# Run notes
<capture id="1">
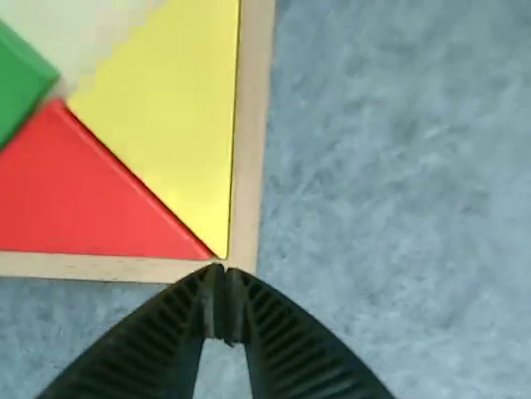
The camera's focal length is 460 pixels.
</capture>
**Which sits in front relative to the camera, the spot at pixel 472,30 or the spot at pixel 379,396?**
Comparing the spot at pixel 472,30 and the spot at pixel 379,396, the smaller distance from the camera belongs to the spot at pixel 379,396.

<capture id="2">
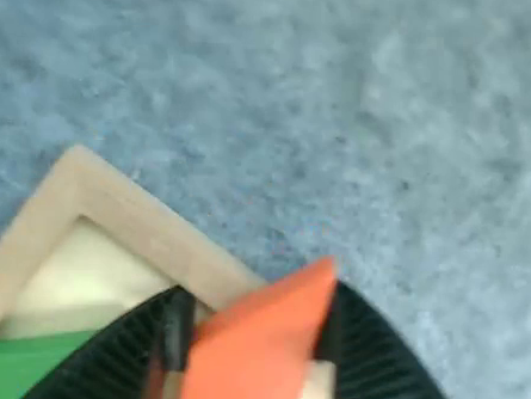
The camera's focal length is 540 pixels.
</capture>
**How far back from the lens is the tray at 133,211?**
The camera depth at the tray at 133,211 is 116 mm.

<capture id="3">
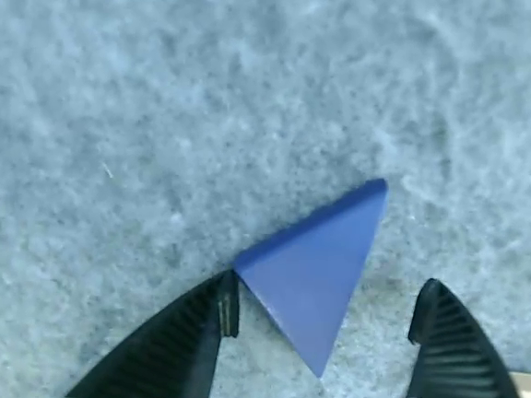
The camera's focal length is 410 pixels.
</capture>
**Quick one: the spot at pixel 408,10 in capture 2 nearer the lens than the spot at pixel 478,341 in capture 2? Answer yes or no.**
Yes.

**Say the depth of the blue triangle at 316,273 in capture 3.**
The blue triangle at 316,273 in capture 3 appears at a camera distance of 110 mm.

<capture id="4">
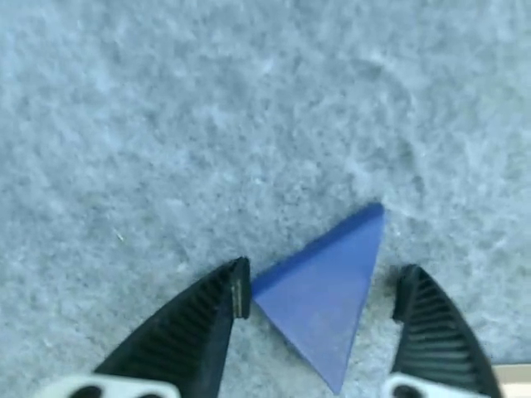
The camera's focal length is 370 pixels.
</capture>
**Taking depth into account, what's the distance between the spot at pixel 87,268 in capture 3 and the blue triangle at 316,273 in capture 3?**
The vector from the spot at pixel 87,268 in capture 3 to the blue triangle at 316,273 in capture 3 has a length of 67 mm.

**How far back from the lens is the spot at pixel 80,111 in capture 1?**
The photo places the spot at pixel 80,111 in capture 1 at a depth of 135 mm.

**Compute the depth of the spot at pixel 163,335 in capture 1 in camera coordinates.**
From where the picture was taken, the spot at pixel 163,335 in capture 1 is about 95 mm away.

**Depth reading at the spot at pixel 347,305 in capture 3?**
The spot at pixel 347,305 in capture 3 has a depth from the camera of 115 mm.

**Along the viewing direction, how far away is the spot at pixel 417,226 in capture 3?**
The range from the camera to the spot at pixel 417,226 in capture 3 is 115 mm.

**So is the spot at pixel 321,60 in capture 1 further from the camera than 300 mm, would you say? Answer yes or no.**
No.

